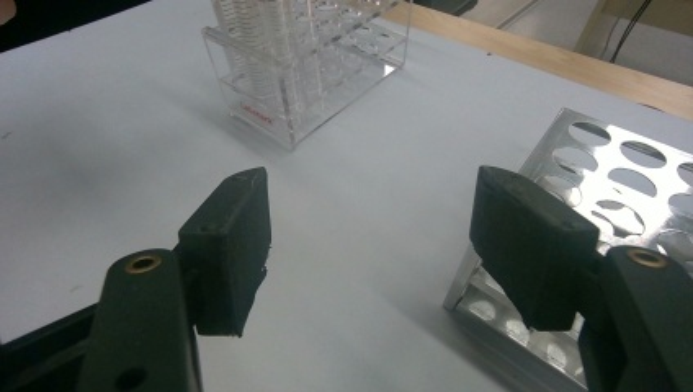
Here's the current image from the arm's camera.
the perforated metal rack at pixel column 621, row 178 range from camera	16.5 centimetres
which nearer pixel column 368, row 252 vs pixel column 482, row 320	pixel column 482, row 320
dist pixel column 541, row 316 to pixel column 438, row 113	24.8 centimetres
which nearer pixel column 438, row 113 vs pixel column 541, row 316	pixel column 541, row 316
straight-line distance the perforated metal rack at pixel column 621, row 178 to pixel column 368, row 252	13.3 centimetres
Distance (pixel column 652, row 154, pixel column 482, row 320)	11.4 centimetres
distance camera to pixel column 74, row 294	20.1 centimetres
